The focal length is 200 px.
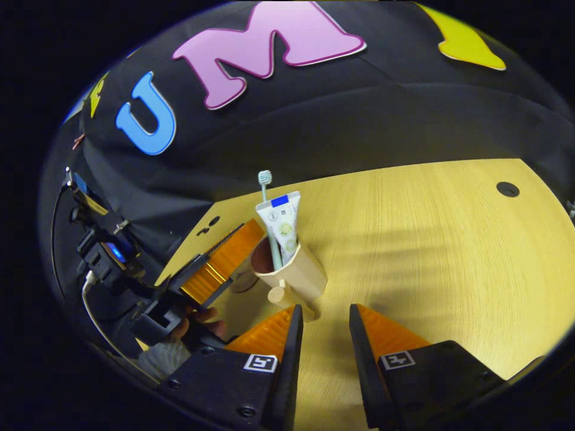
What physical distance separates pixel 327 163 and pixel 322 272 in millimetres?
326

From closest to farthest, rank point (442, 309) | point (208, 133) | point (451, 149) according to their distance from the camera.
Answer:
point (442, 309) < point (451, 149) < point (208, 133)

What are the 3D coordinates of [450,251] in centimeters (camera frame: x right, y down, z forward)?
(21.9, 5.6, 19.0)

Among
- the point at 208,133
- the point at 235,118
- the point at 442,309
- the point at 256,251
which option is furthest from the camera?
the point at 208,133

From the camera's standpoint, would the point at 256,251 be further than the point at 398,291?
Yes

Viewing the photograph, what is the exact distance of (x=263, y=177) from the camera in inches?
10.84

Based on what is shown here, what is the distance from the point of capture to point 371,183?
1.320ft

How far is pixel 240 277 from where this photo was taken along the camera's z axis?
37.7 cm

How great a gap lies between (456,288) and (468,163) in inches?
13.80

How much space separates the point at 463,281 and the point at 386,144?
351 mm

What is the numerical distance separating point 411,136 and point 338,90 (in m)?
0.192

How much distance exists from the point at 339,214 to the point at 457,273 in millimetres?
254

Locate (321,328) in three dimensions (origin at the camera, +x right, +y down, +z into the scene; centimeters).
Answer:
(3.8, 16.9, 21.1)

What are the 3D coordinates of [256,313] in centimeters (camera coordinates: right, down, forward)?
(-6.0, 18.4, 28.6)

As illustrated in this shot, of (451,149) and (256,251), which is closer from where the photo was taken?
(256,251)

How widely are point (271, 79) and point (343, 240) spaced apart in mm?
390

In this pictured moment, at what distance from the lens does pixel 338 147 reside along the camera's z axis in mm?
416

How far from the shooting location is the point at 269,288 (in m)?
0.319

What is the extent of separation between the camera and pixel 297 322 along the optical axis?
11.0 centimetres

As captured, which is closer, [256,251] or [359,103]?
[256,251]

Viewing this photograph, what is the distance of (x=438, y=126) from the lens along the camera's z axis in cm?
26.9

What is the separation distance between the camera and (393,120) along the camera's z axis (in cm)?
30.6

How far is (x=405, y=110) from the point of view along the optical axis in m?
0.276
